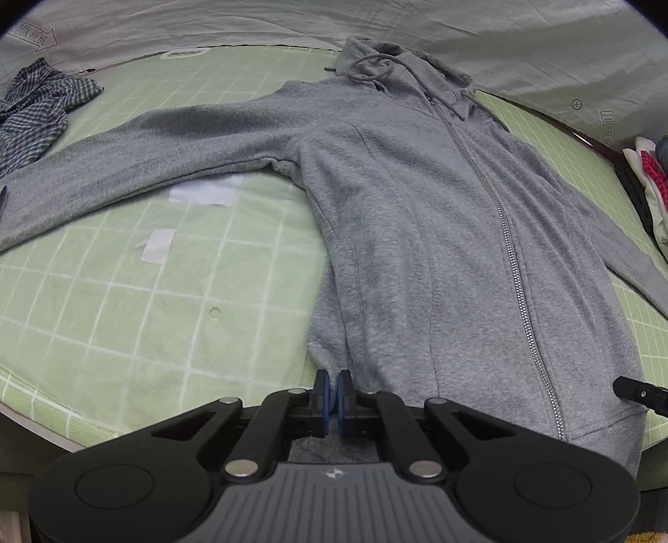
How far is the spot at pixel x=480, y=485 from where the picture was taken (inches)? 2 inches.
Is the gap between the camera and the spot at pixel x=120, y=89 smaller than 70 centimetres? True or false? True.
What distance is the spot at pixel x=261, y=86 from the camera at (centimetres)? 32 centimetres.
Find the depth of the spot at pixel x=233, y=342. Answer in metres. 0.18 metres.
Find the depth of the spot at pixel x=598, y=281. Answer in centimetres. 23 centimetres.
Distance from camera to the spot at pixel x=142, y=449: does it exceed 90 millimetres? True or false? False.
